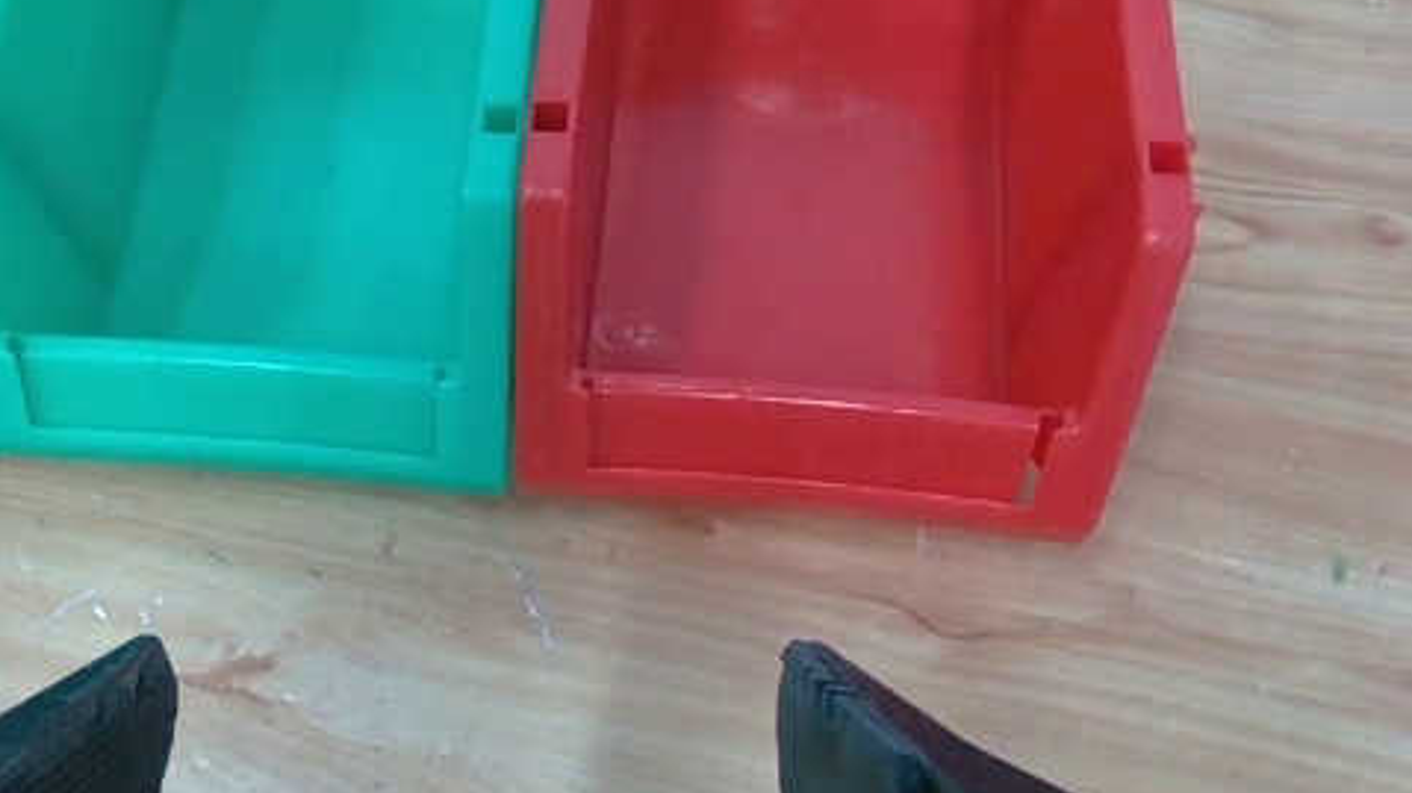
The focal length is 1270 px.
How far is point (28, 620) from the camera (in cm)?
29.9
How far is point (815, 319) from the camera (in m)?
0.307
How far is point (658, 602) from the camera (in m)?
0.289
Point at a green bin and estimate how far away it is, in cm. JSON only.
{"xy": [213, 148], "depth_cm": 33.4}
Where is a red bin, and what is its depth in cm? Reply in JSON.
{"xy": [856, 157], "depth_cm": 32.0}
